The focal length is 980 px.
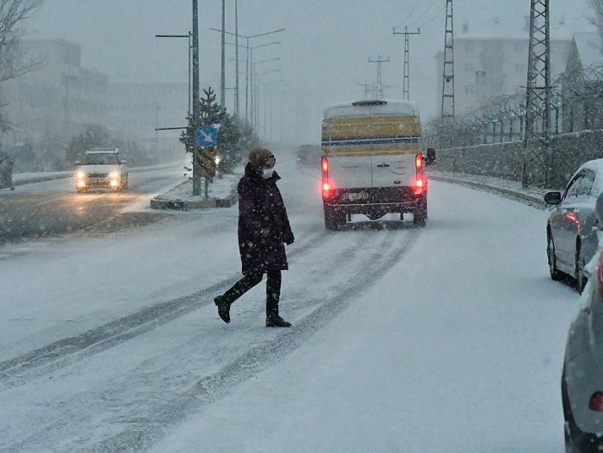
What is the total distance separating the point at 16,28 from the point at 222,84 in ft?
35.2

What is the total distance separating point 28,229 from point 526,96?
1950cm

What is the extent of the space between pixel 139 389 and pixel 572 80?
28.9 m

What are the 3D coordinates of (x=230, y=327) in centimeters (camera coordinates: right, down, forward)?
(-64, 91, 889)

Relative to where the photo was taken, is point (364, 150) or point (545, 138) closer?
point (364, 150)

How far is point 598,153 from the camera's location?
2657 centimetres

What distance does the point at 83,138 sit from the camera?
71.2 m

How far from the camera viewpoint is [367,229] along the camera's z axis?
20392mm

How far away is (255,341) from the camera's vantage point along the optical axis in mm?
8148

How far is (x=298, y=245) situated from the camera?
56.1ft

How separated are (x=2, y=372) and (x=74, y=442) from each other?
2.07 meters

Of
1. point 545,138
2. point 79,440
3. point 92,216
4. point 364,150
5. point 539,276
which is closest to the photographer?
point 79,440

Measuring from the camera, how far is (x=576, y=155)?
96.4ft

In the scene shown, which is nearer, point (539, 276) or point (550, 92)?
point (539, 276)

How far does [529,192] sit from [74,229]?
15.5 m

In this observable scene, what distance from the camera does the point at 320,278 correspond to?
12.4m

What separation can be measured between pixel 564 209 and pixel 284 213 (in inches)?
176

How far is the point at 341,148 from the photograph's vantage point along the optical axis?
1992 cm

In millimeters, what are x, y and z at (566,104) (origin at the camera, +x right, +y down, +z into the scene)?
(8390, -3860, 31058)

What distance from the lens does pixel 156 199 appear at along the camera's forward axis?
29.0 metres

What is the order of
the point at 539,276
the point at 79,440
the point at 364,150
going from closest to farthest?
the point at 79,440
the point at 539,276
the point at 364,150

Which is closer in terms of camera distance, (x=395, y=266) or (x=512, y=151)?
(x=395, y=266)

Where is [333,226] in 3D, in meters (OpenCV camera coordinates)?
(0.66, 0.00, 20.19)
